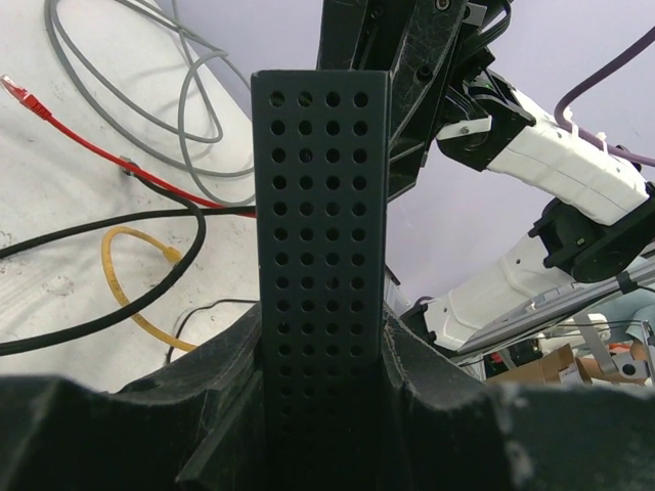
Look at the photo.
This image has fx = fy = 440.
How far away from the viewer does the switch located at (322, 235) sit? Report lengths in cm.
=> around 8.6 centimetres
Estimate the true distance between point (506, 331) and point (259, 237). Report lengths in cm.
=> around 95.3 centimetres
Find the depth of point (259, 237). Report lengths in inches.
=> around 3.4 inches
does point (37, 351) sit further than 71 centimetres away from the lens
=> no
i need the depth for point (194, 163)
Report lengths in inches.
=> around 24.0 inches
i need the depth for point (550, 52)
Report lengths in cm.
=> around 70.5 centimetres
